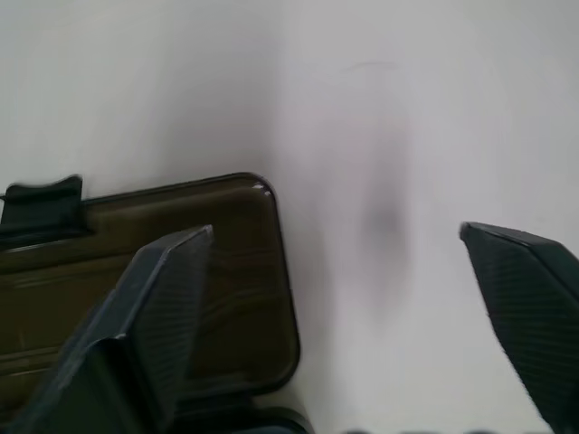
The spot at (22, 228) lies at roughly 0.15 m from the camera.
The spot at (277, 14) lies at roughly 0.18 m from the camera.
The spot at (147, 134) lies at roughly 0.17 m from the camera.
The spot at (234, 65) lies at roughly 0.18 m from the camera.
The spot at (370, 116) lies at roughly 0.16 m from the camera.
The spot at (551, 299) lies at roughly 0.07 m from the camera.
